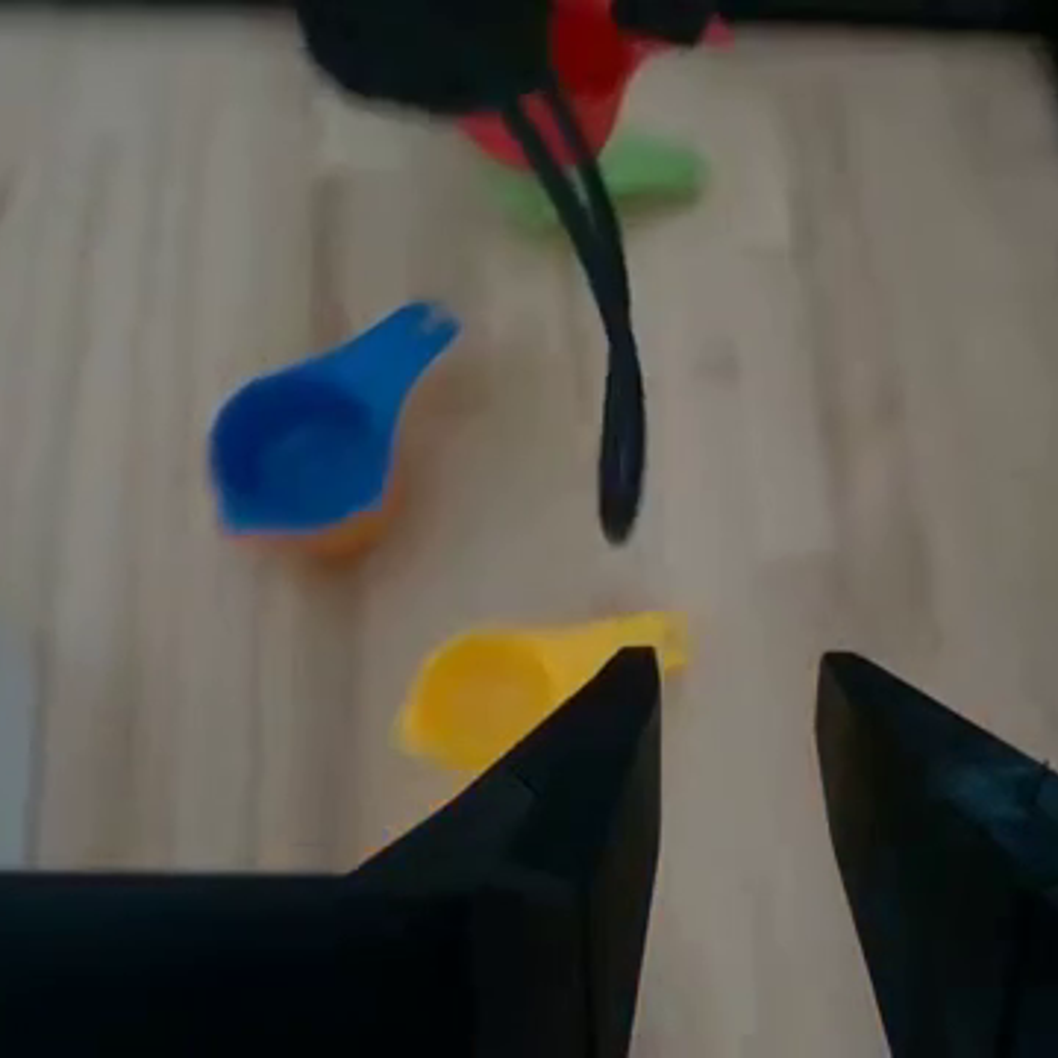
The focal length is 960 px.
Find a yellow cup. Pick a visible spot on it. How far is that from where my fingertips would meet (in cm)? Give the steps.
Where the fingertips would meet: pixel (758, 704), depth ~ 11.0 cm
Yellow cup: pixel (504, 674), depth ~ 45.0 cm
Ahead = object depth - fingertip depth = 45.0 - 11.0 = 34.0 cm
Right of the fingertips ~ -8.9 cm
Down from the fingertips ~ 4.6 cm
Total distance = sqrt(ahead**2 + right**2 + down**2) = sqrt(34.0**2 + (-8.9)**2 + 4.6**2) = 35.4 cm
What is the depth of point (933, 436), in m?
0.54
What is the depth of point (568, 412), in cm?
51.5
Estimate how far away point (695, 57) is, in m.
0.60
